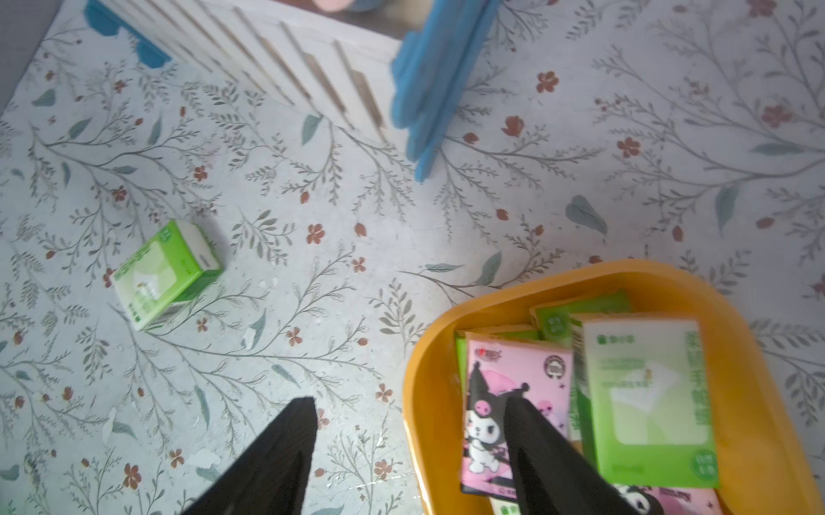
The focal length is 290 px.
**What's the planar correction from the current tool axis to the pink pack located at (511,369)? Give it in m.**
0.052 to the right, 0.029 down

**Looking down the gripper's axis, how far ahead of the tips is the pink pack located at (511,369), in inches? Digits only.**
1.8

